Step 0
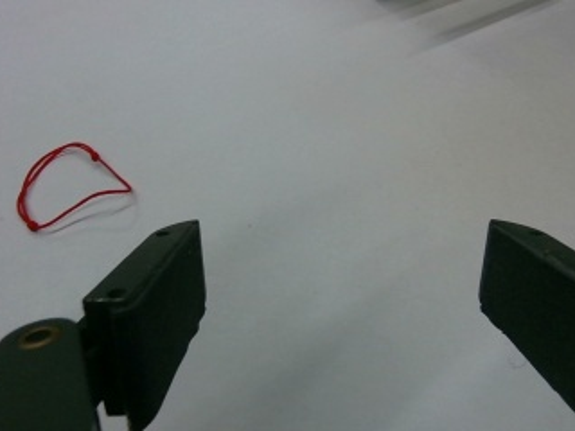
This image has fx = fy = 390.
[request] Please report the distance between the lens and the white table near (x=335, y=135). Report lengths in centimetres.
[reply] 22.3 cm.
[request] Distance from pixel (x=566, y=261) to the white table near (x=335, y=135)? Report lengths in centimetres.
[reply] 16.2 cm.
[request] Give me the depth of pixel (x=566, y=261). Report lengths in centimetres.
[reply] 7.3 cm.
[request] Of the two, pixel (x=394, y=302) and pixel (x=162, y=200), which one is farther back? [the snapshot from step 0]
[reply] Pixel (x=162, y=200).
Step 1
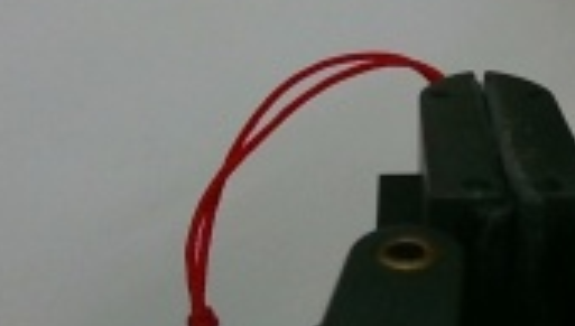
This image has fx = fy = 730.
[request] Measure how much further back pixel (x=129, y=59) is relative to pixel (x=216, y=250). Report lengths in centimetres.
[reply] 4.5 cm.
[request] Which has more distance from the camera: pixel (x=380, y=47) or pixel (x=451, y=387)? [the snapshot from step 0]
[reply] Pixel (x=380, y=47).
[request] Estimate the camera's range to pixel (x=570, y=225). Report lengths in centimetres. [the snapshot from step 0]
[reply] 18.3 cm.
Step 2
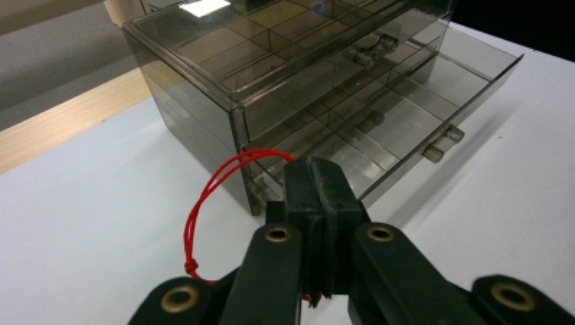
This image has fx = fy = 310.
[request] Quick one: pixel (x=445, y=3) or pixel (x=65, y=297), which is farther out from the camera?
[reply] Pixel (x=445, y=3).
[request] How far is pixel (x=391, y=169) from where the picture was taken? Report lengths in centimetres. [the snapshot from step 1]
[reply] 22.2 cm.
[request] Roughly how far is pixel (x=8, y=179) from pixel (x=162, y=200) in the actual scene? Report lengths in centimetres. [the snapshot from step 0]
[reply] 8.3 cm.
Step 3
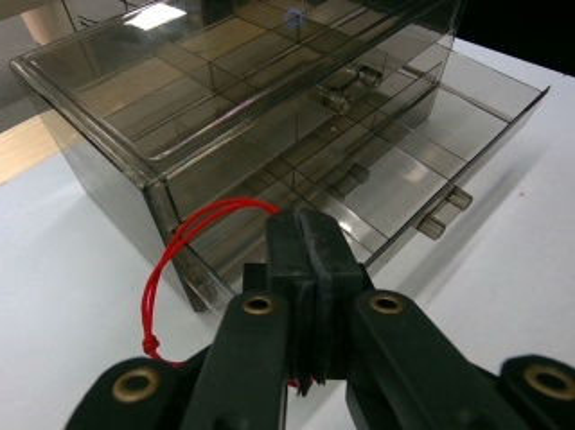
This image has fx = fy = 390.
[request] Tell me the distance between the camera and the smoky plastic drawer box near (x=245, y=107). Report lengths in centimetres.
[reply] 16.5 cm.
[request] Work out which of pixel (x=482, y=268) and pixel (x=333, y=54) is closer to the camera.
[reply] Pixel (x=333, y=54).
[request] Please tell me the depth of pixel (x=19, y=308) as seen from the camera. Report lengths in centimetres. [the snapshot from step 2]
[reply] 19.9 cm.
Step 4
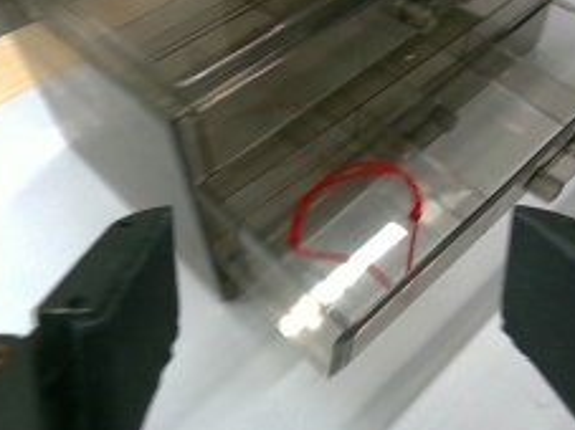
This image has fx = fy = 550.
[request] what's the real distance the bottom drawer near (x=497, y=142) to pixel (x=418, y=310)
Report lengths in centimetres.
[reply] 10.7 cm.
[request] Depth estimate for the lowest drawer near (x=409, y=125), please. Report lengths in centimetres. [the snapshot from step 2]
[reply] 29.4 cm.
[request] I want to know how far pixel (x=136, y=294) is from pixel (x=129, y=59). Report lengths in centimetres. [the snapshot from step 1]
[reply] 8.8 cm.
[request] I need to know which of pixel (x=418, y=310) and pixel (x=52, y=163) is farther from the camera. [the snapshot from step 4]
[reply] Pixel (x=52, y=163).
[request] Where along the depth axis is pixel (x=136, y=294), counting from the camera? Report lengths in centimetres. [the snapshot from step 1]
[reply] 21.5 cm.
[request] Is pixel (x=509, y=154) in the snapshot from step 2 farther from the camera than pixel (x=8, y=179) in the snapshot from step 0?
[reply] Yes.
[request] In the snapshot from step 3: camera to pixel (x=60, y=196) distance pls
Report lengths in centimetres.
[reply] 27.4 cm.
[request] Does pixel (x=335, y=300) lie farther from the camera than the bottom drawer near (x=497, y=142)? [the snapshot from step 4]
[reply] No.
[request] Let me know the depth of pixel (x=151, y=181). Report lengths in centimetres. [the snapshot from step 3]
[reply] 13.8 cm.
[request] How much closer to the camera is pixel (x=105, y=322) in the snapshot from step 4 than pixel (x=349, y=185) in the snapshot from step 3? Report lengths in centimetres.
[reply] 19.5 cm.
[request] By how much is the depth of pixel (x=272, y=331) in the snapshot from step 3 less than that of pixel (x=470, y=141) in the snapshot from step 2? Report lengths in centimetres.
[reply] 21.4 cm.
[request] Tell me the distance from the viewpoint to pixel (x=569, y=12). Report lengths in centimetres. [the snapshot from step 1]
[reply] 24.6 cm.
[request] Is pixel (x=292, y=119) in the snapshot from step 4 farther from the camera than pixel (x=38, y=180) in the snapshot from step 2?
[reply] No.
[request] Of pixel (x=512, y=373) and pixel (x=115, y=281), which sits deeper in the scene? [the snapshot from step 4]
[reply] Pixel (x=512, y=373).
